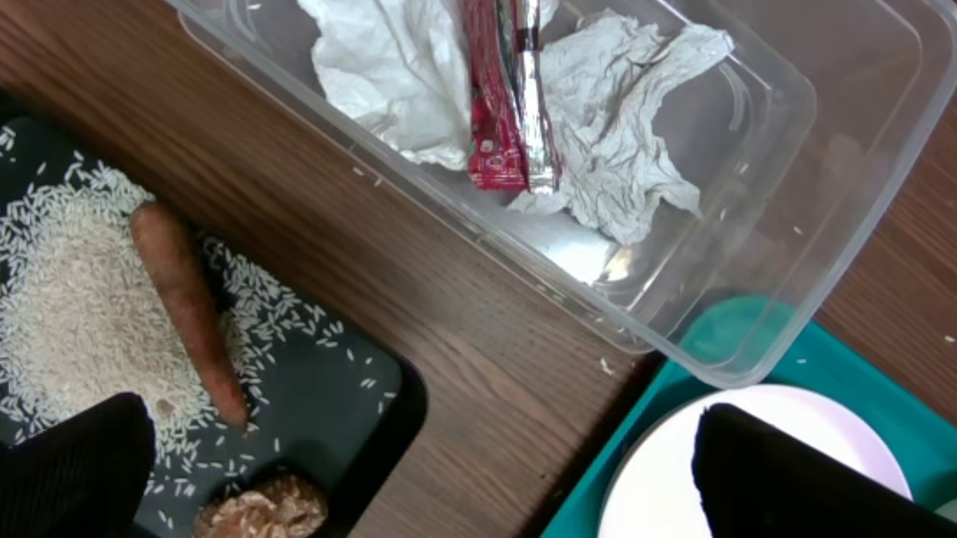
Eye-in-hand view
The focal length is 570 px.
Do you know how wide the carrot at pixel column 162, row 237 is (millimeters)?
21 mm
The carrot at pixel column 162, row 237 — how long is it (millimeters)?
116 mm
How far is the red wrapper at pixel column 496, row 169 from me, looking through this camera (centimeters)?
26.8 cm
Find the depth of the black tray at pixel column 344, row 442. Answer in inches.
12.1 in
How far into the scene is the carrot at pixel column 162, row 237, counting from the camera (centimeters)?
27.2 cm
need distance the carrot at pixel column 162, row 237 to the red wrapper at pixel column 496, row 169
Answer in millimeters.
163 mm
